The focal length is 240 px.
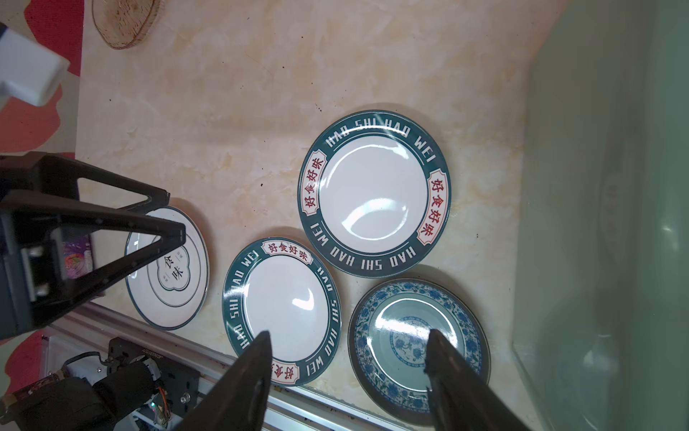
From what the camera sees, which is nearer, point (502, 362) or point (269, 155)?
point (502, 362)

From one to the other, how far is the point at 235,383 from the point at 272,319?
291 mm

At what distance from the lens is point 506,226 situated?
25.4cm

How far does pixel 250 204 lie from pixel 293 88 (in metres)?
0.163

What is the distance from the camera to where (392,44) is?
291 millimetres

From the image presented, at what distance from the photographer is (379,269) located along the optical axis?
0.934 feet

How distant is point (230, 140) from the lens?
0.359 metres

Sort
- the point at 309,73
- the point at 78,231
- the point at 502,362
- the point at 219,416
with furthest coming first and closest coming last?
the point at 309,73 → the point at 502,362 → the point at 78,231 → the point at 219,416

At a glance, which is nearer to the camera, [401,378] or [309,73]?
[401,378]

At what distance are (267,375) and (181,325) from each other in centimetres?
36.6

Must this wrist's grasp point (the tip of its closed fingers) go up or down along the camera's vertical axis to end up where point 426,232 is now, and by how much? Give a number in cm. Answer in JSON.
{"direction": "up", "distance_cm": 2.7}

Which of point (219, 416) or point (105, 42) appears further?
point (105, 42)

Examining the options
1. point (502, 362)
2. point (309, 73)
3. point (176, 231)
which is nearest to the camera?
point (176, 231)

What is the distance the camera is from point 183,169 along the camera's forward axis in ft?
1.269

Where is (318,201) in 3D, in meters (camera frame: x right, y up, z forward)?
(-0.035, 0.010, 0.317)

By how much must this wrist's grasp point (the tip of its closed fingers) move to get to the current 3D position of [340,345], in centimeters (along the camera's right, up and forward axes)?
(-0.7, -11.2, 21.3)

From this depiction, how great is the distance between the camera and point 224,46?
1.193 feet

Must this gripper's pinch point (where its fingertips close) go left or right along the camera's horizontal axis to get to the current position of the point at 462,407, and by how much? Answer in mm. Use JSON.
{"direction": "right", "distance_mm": 34}

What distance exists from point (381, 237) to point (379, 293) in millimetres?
62

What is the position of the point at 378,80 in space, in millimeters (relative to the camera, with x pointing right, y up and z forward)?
(42, 147, 296)

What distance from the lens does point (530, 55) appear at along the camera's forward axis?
9.81 inches

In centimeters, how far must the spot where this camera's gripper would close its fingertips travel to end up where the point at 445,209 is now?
21.0

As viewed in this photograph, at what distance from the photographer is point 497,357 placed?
0.839ft

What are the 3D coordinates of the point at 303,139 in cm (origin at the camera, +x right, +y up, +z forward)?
(-5.6, 8.8, 32.5)

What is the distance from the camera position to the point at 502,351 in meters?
0.254

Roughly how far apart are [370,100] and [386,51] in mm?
57

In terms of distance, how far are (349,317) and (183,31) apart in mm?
483
